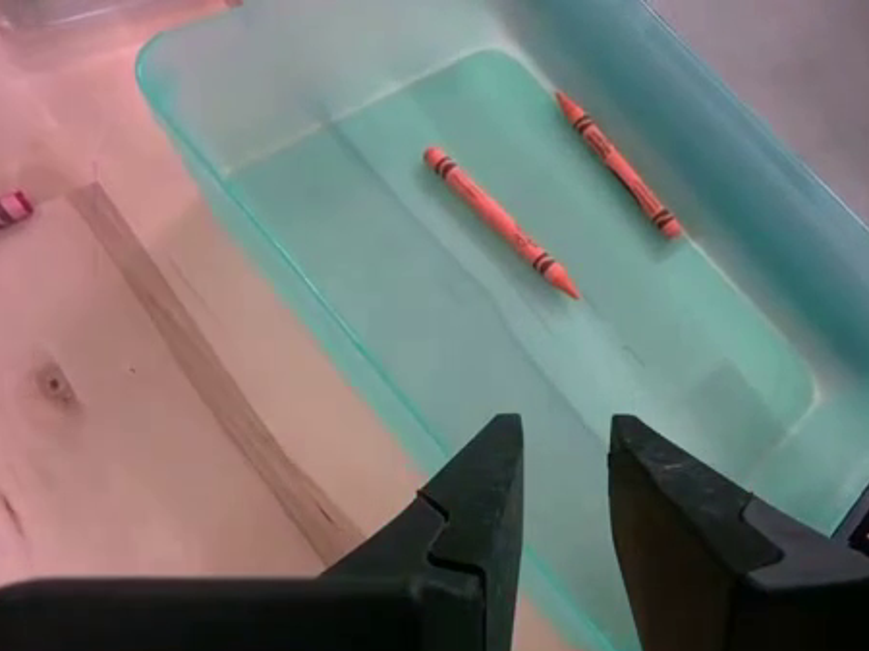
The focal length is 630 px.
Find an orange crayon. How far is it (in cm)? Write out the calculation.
Pixel: (472, 194)
Edge pixels: (427, 149), (578, 296)
Span in the image = √((578 − 427)² + (296 − 149)²) = 211 px
Real span ≈ 9.2 cm
Distance = focal length × real span / span in the image = 630 × 9.2 / 211 = 27.5 cm
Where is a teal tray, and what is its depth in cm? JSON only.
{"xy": [756, 331], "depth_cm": 29.2}
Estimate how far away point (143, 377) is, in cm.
21.8
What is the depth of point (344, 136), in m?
0.275
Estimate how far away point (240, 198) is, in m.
0.252
